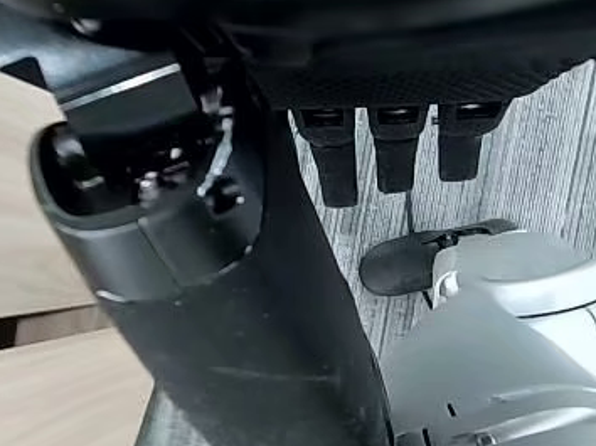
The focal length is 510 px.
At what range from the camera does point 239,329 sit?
69 mm

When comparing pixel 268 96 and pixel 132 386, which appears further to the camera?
pixel 132 386

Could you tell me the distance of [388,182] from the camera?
6.03 inches

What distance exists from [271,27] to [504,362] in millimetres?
147

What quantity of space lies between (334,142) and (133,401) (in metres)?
0.63

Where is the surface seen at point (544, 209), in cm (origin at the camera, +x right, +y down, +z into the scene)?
(27.1, -1.5, 53.9)

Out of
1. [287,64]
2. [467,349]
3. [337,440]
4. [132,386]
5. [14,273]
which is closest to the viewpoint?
[287,64]

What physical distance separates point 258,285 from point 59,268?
52.1 centimetres

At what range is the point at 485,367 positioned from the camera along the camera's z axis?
16.2 cm

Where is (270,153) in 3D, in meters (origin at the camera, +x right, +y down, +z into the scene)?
(-0.003, -0.009, 0.066)

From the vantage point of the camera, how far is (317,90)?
67mm

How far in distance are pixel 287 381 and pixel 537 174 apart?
1.786 feet

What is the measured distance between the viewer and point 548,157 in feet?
1.78

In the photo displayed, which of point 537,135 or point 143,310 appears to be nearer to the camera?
point 143,310

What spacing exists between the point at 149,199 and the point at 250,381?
0.03 m

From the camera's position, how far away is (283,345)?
7.2 centimetres

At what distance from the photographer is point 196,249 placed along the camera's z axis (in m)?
0.06

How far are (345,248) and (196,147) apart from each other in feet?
1.78

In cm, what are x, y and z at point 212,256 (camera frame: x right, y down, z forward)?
(-1.0, 0.4, 6.2)

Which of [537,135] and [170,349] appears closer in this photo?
[170,349]

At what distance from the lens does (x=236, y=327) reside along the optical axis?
6.9cm

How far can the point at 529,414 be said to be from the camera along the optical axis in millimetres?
130

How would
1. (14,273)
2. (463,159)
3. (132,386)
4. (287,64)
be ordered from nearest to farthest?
(287,64) < (463,159) < (14,273) < (132,386)
